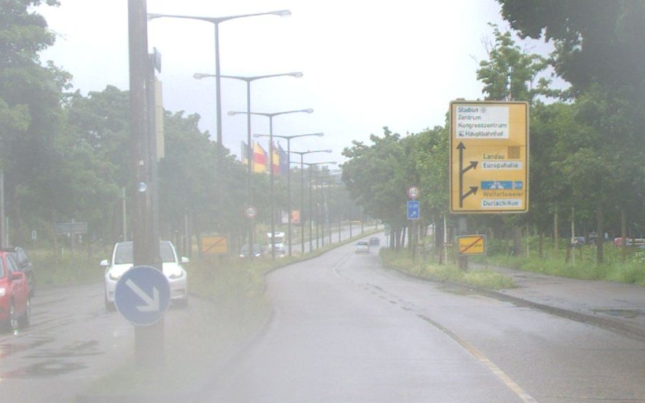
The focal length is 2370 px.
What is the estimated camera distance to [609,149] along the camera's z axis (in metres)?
72.2

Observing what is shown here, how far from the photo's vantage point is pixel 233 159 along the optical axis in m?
23.5

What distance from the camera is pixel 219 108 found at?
2367 centimetres

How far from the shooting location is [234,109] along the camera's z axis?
2369 cm
